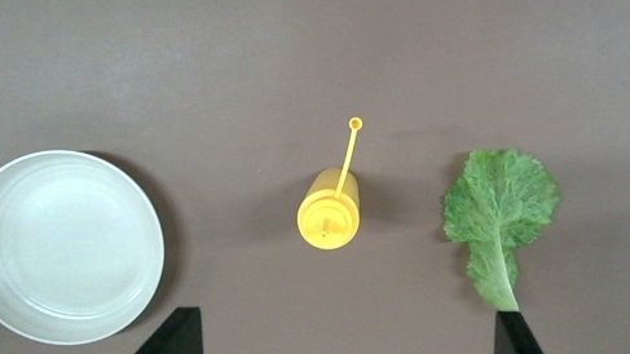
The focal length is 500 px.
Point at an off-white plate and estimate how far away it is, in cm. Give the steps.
Location: (65, 231)
Edge pixels: (66, 151), (66, 344)
Span in pixels = 344 - 151 = 193 px
Real span ≈ 19.7 cm
Depth = focal length × real span / span in pixels = 500 × 19.7 / 193 = 51.0 cm
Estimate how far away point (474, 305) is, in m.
0.543
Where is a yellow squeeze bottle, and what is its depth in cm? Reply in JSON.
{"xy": [329, 209], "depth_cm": 37.5}
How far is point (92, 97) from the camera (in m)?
0.508
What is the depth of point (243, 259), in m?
0.528
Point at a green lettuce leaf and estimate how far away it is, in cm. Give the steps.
Location: (502, 202)
Edge pixels: (472, 278), (519, 153)
Span in pixels = √((519 - 472)² + (278 - 153)²) = 134 px
Real span ≈ 14.0 cm
Depth = focal length × real span / span in pixels = 500 × 14.0 / 134 = 52.2 cm
